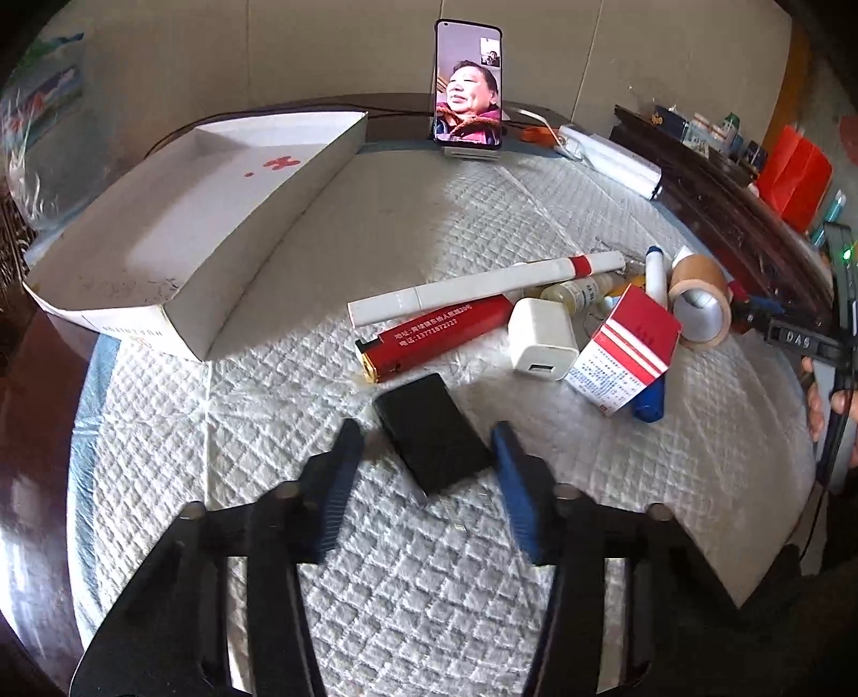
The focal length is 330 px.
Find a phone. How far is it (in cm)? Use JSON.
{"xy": [478, 105], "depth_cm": 27.0}
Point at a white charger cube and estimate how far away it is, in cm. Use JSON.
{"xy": [543, 347], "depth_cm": 13.1}
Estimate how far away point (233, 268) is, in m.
0.144
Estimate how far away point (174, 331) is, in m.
0.113
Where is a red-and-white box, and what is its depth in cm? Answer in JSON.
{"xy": [633, 347], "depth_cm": 10.7}
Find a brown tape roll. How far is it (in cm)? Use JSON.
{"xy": [692, 276], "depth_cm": 14.9}
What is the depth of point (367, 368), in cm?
13.8
